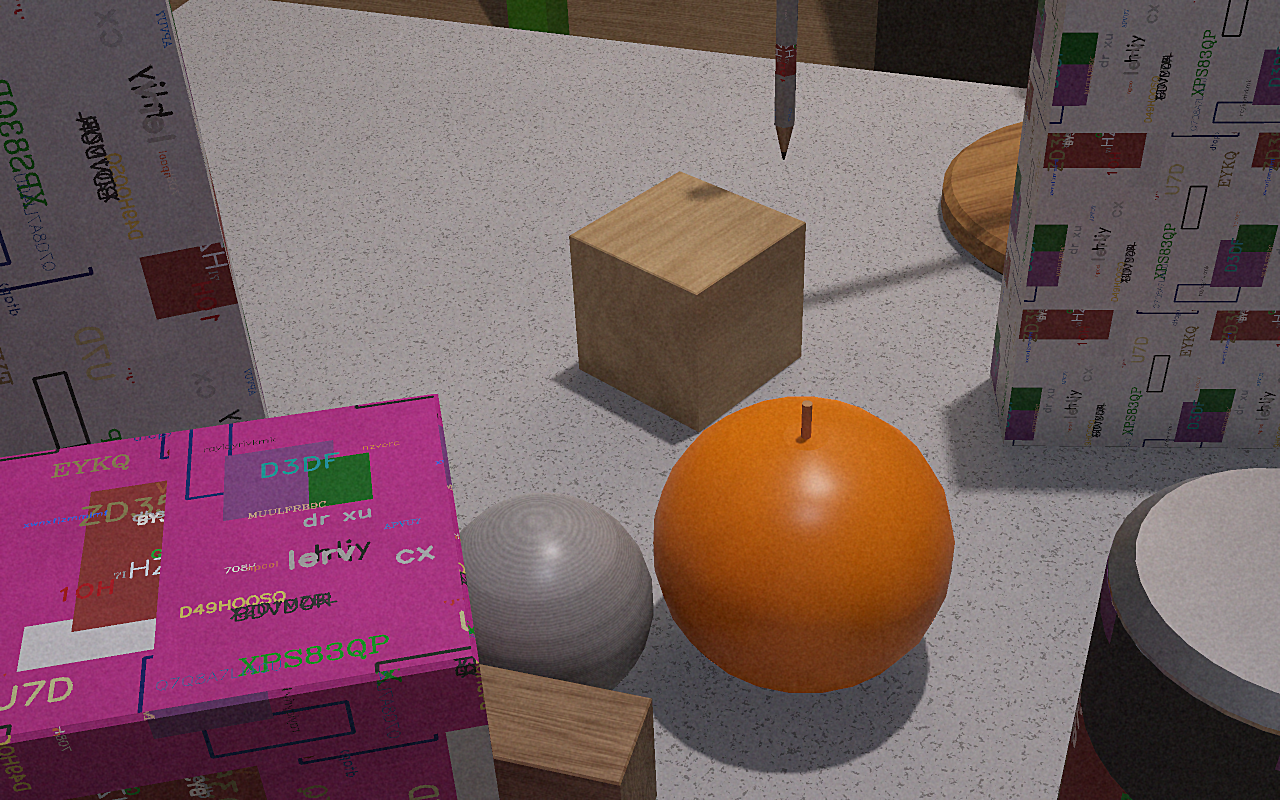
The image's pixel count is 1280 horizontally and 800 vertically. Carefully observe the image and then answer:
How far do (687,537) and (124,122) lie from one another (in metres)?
0.167

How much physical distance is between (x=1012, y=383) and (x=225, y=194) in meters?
0.339

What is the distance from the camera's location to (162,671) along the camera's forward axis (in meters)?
0.211

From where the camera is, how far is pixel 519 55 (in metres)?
0.721

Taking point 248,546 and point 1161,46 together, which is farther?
point 1161,46

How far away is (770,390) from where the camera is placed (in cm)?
50.5

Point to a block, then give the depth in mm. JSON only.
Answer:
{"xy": [688, 297], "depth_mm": 459}

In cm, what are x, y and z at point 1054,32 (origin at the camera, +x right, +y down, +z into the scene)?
(11.1, -9.8, 40.2)

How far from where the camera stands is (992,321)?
532 mm

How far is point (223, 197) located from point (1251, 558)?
46.9 centimetres

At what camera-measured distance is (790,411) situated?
0.382 meters

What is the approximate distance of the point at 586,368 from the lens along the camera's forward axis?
20.26 inches

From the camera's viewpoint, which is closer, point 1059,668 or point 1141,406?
point 1059,668

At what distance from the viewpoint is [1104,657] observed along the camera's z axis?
0.876 feet

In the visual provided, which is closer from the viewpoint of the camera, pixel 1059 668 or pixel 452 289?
pixel 1059 668

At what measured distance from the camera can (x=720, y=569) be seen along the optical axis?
0.363 m

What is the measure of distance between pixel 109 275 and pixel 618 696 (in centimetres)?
16.4

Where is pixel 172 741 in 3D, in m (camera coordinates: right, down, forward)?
(-0.065, 0.047, 0.209)
